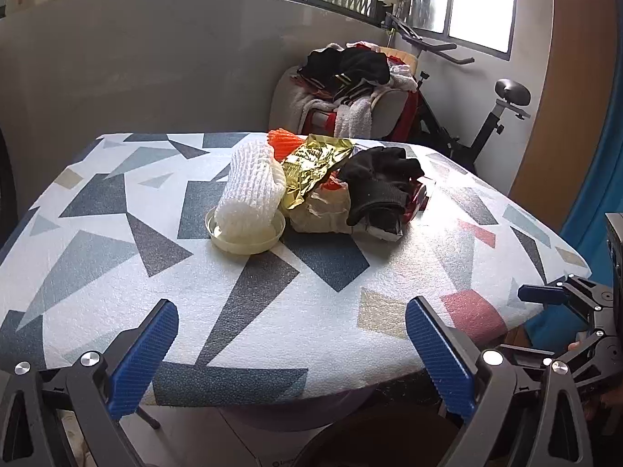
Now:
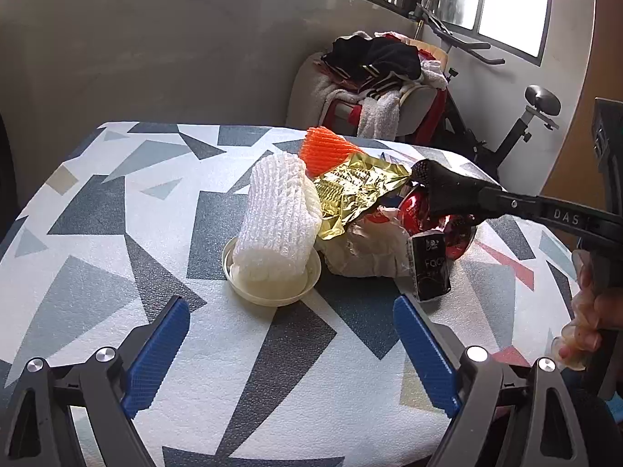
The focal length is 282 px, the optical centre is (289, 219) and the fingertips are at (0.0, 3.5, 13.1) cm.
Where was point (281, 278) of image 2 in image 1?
[251, 227]
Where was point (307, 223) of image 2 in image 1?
[272, 187]
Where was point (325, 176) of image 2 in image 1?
[288, 158]
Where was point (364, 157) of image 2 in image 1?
[318, 138]
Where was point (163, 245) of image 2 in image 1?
[157, 218]
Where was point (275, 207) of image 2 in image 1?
[247, 176]
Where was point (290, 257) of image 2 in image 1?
[258, 208]
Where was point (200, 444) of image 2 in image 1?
[183, 356]
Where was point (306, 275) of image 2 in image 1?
[272, 227]
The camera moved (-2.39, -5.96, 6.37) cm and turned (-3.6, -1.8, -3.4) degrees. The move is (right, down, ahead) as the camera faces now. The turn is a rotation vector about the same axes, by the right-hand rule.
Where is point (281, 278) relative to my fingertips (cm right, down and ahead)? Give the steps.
Same point in image 1: (251, 227)
Lens distortion: small
Without the rotation = (251, 227) rotated by (3.6, 1.8, 3.4) degrees = (260, 207)
Disparity in y = 207 − 278 = -71 px
Pixels from centre = 207 − 219 = -12 px
Depth = (focal length × move down − pixels from centre × move ahead) ÷ disparity = (282 × (-5.96) − (-12) × 6.37) ÷ (-71) = (-1680.72 − (-76.44)) ÷ (-71) = -1604.28 ÷ (-71) = 22.6 cm
Right of the camera = (x − centre x) × depth ÷ focal length = (281 − 289) × 22.6 ÷ 282 = -0.6 cm
Down from the camera = (y − centre y) × depth ÷ focal length = (278 − 219) × 22.6 ÷ 282 = 4.7 cm
Offset = (right, down, depth) − fingertips = (-0.6, 4.7, 22.6) − (0.0, 3.5, 13.1) = (-0.6, 1.2, 9.5) cm
If I closed now, would that point be between the fingertips? no
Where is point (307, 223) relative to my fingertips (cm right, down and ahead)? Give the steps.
Same point in image 1: (272, 187)
Lens distortion: small
Without the rotation = (272, 187) rotated by (3.6, 1.8, 3.4) degrees = (283, 168)
Disparity in y = 168 − 223 = -55 px
Pixels from centre = 168 − 219 = -51 px
Depth = (focal length × move down − pixels from centre × move ahead) ÷ disparity = (282 × (-5.96) − (-51) × 6.37) ÷ (-55) = (-1680.72 − (-324.87)) ÷ (-55) = -1355.85 ÷ (-55) = 24.7 cm
Right of the camera = (x − centre x) × depth ÷ focal length = (307 − 289) × 24.7 ÷ 282 = 1.6 cm
Down from the camera = (y − centre y) × depth ÷ focal length = (223 − 219) × 24.7 ÷ 282 = 0.4 cm
Offset = (right, down, depth) − fingertips = (1.6, 0.4, 24.7) − (0.0, 3.5, 13.1) = (1.6, -3.1, 11.6) cm
If I closed now, would that point be between the fingertips? no
